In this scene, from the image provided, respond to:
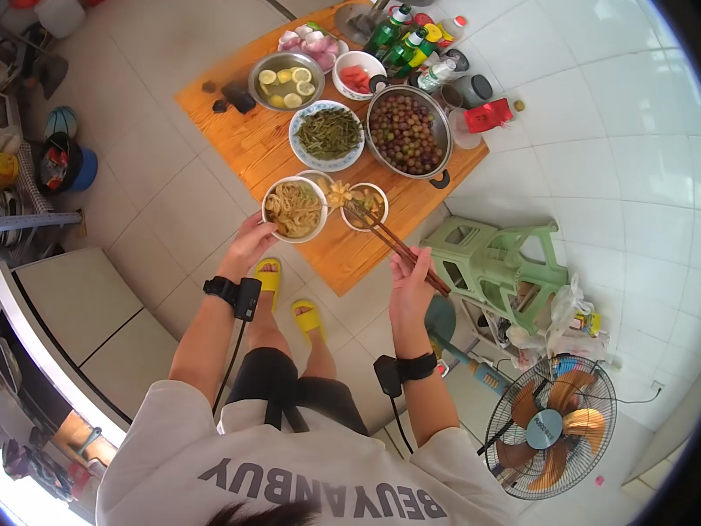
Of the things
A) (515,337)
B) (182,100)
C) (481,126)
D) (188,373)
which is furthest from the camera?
(515,337)

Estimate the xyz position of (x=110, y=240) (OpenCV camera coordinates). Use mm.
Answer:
(-1113, -92, 886)

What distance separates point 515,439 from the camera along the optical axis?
2.178 ft

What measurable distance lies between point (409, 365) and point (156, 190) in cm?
119.6

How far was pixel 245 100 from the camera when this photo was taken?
0.58m

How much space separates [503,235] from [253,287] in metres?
1.05

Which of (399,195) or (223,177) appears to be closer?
(399,195)

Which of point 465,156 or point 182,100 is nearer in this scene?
point 182,100

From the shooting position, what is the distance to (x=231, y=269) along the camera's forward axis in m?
0.43

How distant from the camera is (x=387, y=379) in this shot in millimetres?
392

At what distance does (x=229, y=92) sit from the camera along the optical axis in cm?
56.8

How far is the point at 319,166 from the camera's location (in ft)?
2.16

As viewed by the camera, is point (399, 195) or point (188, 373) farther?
point (399, 195)

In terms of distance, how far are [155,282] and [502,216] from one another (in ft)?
5.18

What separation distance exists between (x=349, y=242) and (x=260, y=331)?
0.40 meters

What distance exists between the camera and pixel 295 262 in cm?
125.9

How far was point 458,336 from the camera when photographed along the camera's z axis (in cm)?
159.6

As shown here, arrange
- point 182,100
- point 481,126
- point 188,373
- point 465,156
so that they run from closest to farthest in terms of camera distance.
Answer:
point 188,373, point 182,100, point 481,126, point 465,156

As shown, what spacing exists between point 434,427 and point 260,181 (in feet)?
2.18

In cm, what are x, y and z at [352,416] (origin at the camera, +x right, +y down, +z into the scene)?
(1.4, 41.1, 63.9)

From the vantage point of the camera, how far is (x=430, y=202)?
2.590ft

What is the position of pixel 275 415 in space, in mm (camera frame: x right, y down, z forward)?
(-135, 293, 441)

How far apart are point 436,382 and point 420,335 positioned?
0.09m
